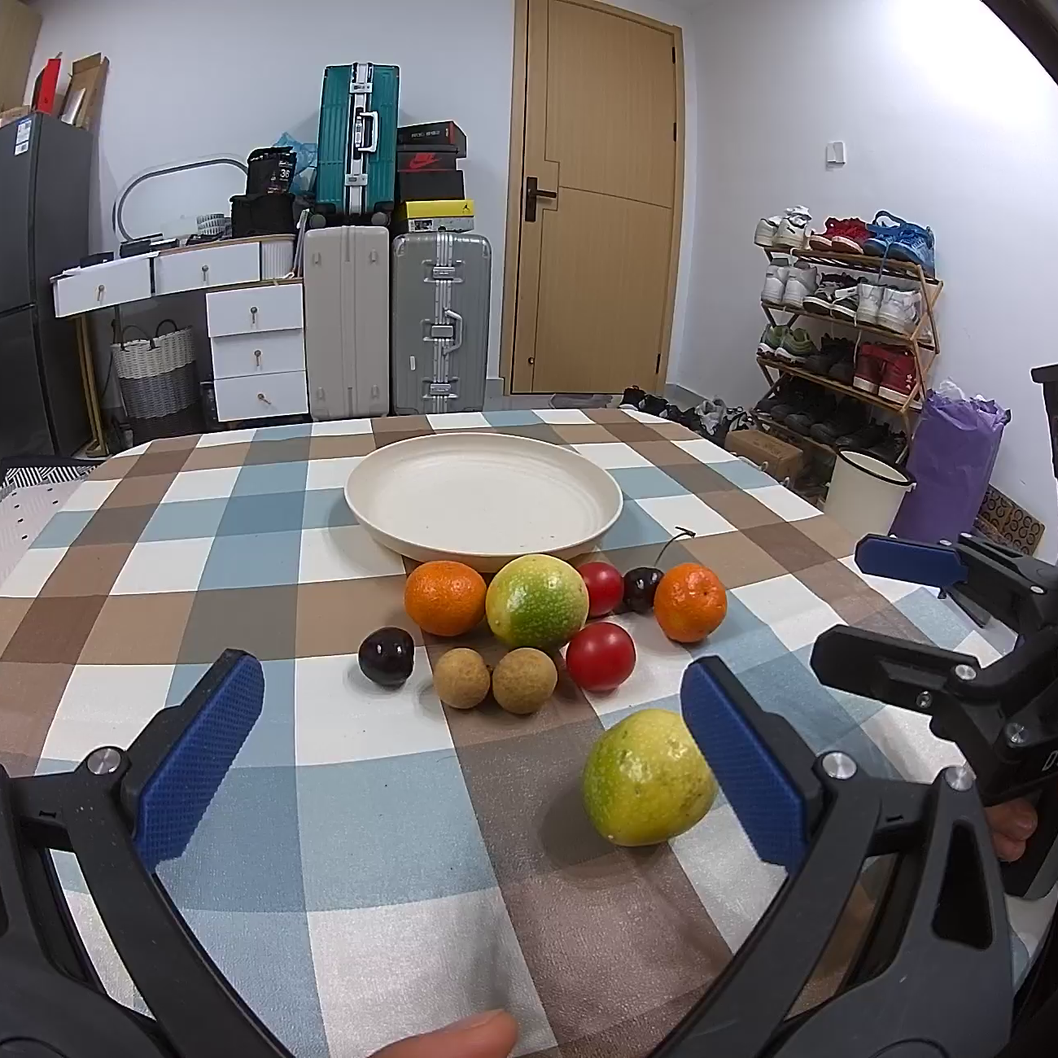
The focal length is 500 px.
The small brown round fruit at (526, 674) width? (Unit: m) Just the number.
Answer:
0.034
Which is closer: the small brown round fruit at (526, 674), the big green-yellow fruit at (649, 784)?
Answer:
big green-yellow fruit
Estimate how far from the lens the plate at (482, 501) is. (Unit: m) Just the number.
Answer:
0.447
